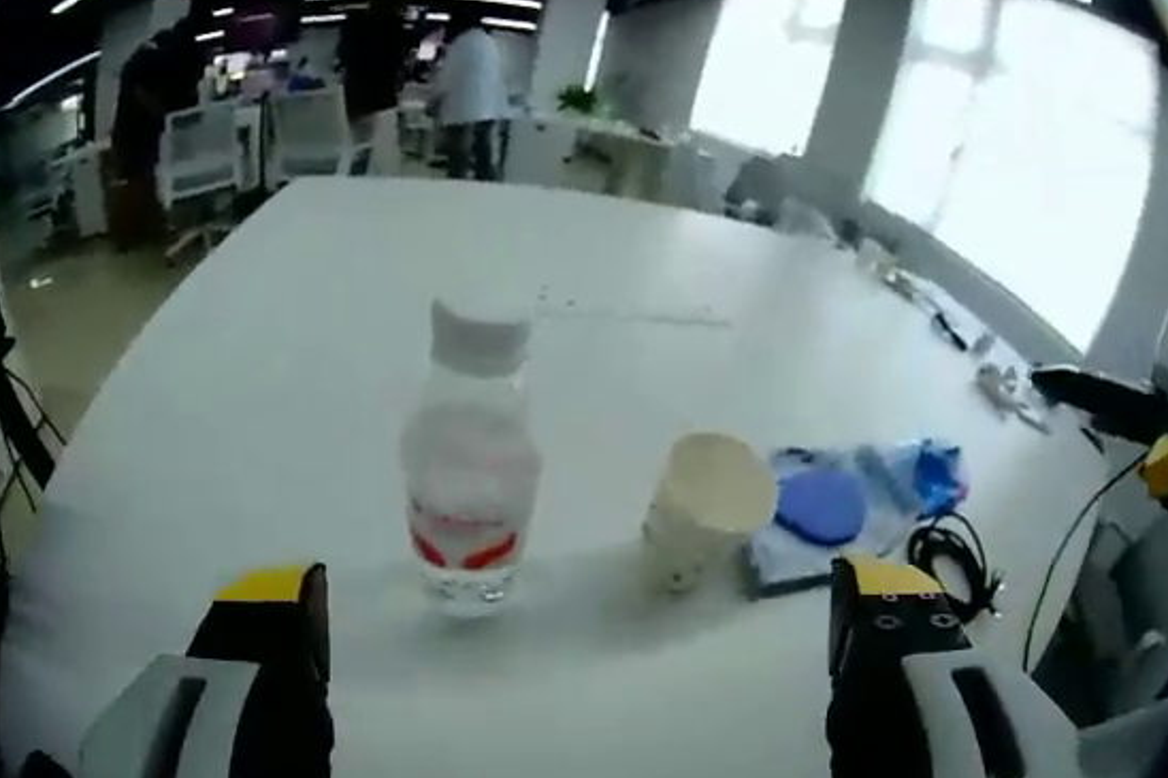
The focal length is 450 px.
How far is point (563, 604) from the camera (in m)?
0.233
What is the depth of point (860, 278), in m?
1.022
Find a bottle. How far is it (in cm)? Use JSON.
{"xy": [469, 457], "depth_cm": 14.2}
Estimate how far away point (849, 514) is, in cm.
30.5
